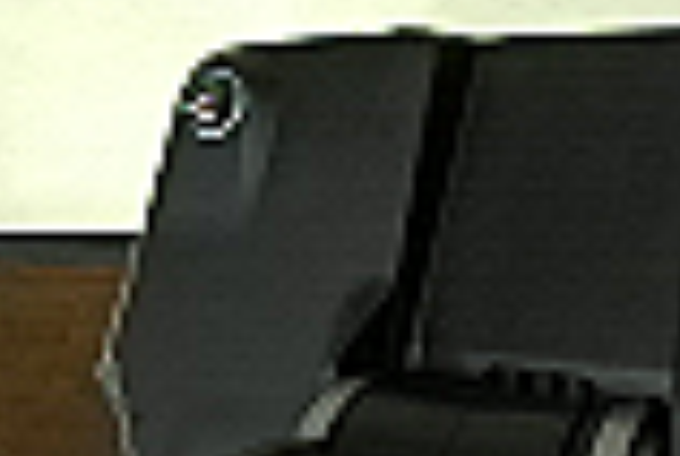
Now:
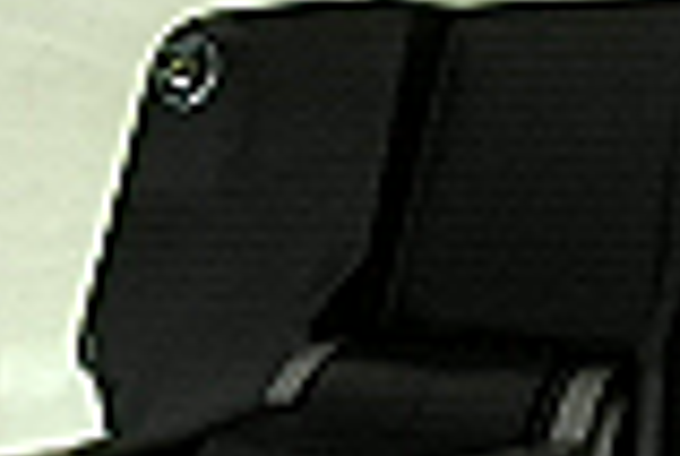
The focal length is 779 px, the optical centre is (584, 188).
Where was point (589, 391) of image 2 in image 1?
[623, 430]
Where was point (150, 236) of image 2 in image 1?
[176, 271]
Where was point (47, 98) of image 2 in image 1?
[68, 127]
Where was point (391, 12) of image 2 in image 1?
[415, 47]
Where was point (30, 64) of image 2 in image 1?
[52, 93]
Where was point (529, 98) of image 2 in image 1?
[554, 132]
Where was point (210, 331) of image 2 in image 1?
[237, 365]
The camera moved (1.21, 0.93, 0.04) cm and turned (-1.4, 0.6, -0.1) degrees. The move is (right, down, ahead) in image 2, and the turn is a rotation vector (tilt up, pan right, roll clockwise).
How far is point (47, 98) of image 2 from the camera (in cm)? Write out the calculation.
Same point in image 1: (68, 127)
Lens distortion: small
Corrected for the turn = (68, 127) rotated by (1.4, -0.6, 0.1) degrees = (55, 106)
Shift in x = 55 - 47 = 8 px, too small to triangulate
Depth by eye ~ 99.9 cm
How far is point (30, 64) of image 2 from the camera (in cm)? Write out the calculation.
Same point in image 1: (52, 93)
Lens distortion: small
Corrected for the turn = (52, 93) rotated by (1.4, -0.6, 0.1) degrees = (38, 72)
Shift in x = 38 - 30 = 8 px, too small to triangulate
Depth by eye ~ 102.0 cm
